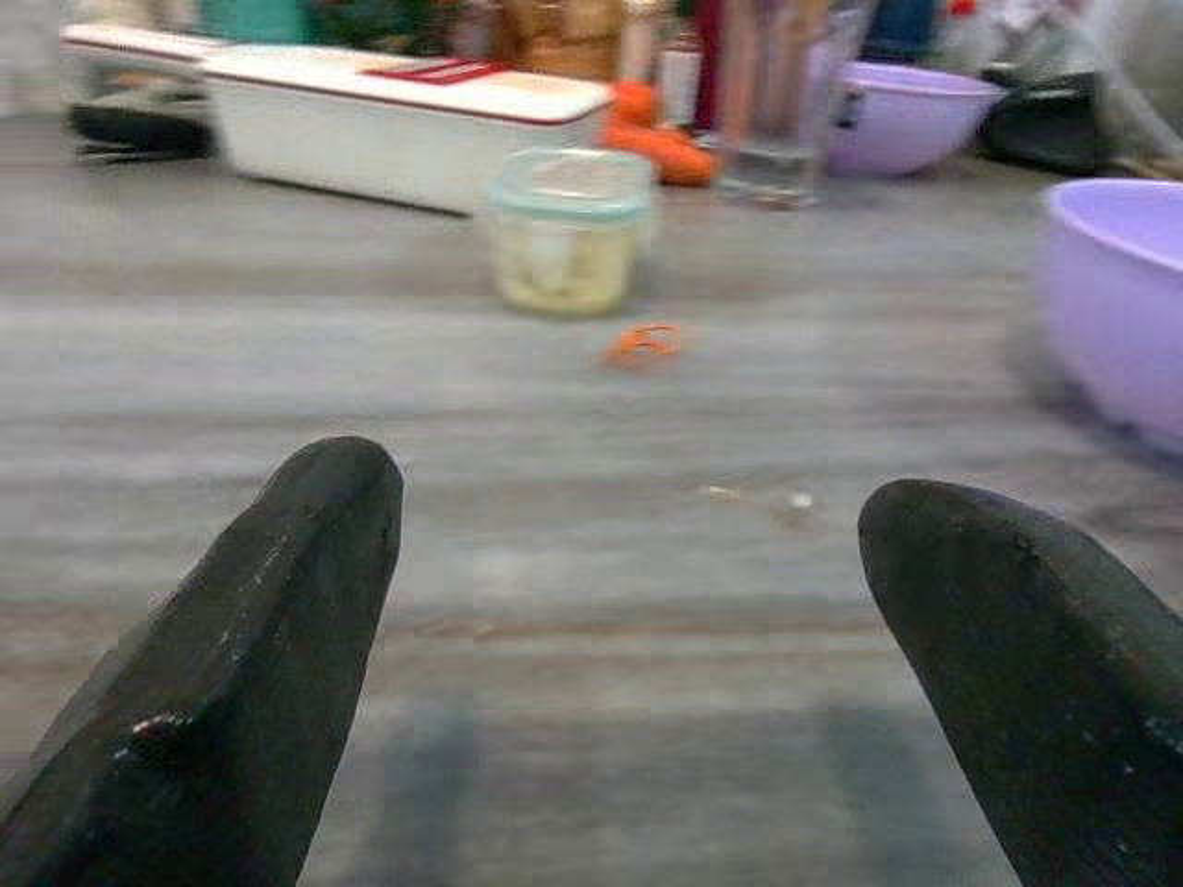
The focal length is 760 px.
### Could you tell me whether the small lidded tub would fit into a gap 2in wide?
Nope.

